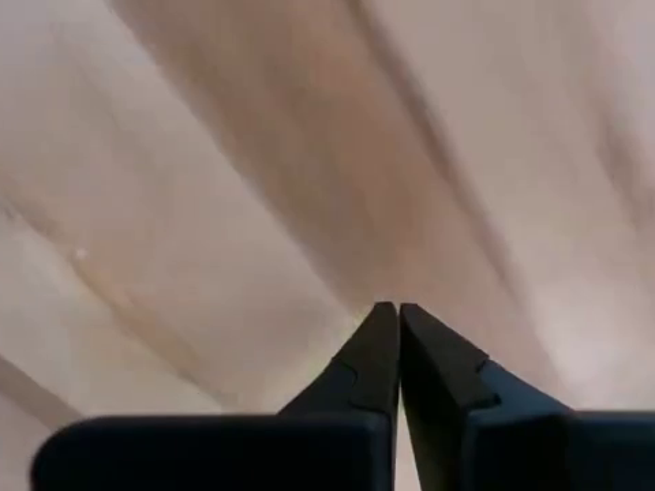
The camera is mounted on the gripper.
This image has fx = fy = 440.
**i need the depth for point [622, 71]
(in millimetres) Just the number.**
91

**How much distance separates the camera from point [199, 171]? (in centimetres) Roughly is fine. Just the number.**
10

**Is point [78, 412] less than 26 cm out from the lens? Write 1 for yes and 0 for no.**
1

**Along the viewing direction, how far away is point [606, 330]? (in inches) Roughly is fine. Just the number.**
5

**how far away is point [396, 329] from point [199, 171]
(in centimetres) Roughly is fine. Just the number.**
6

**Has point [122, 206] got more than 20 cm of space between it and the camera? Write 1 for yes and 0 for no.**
0

